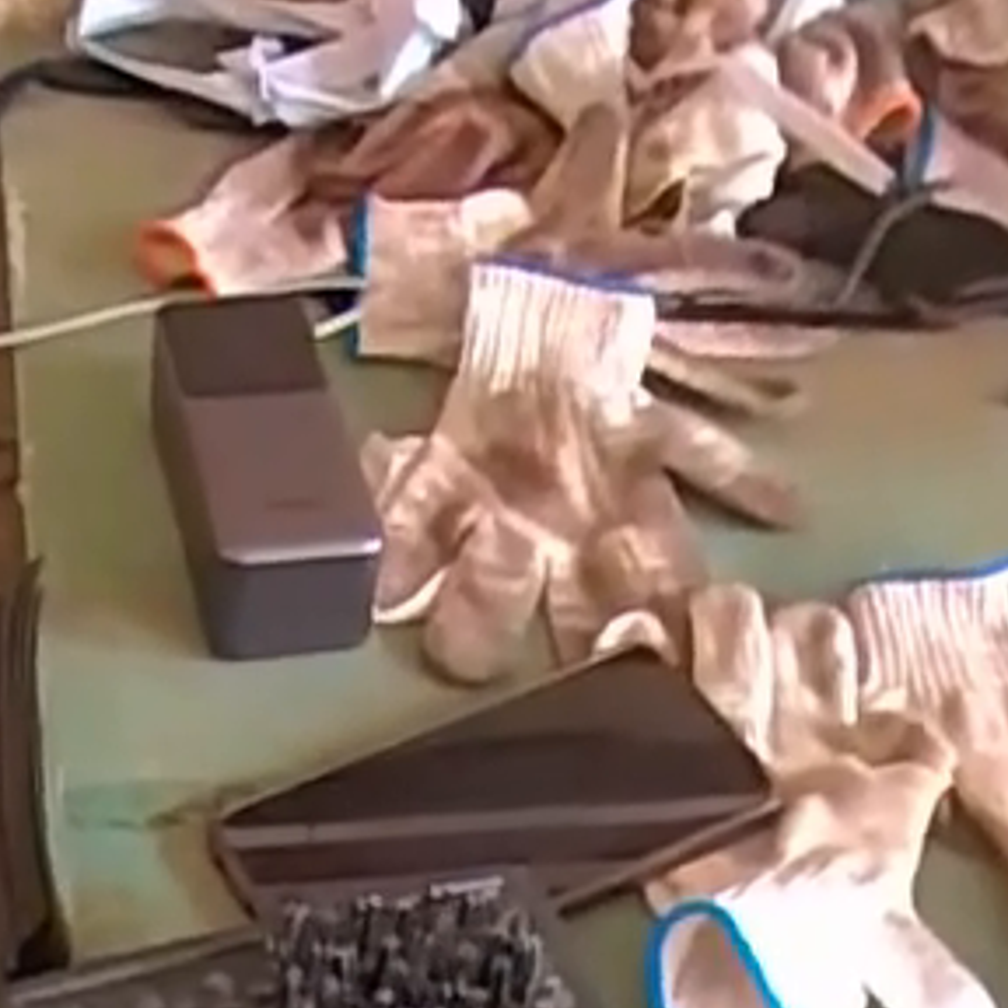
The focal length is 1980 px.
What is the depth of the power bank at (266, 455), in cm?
65.7
